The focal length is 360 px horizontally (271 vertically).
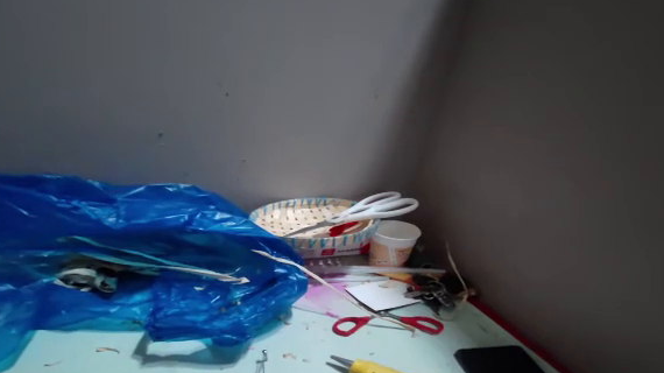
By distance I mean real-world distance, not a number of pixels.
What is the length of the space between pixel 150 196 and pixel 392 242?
0.991 ft

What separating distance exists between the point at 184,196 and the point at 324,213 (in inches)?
8.40

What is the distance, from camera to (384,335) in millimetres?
350

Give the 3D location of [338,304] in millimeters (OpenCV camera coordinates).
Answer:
(9, 183, 400)

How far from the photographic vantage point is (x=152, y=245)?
0.425m

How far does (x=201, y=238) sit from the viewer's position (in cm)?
44.2

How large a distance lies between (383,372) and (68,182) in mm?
397

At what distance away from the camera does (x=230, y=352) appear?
0.305 m

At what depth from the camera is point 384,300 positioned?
41.7 centimetres

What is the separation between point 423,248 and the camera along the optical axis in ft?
1.784

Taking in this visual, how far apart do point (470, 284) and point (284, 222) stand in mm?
282

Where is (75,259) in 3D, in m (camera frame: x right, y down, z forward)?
(-0.293, 0.107, 0.388)

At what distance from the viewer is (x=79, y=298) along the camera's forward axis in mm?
343

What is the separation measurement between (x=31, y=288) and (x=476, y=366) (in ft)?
1.508

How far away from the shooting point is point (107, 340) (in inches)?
12.10

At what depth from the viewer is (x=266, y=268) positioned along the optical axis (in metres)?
0.386

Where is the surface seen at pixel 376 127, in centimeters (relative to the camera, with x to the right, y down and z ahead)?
(6.4, -10.7, 58.9)
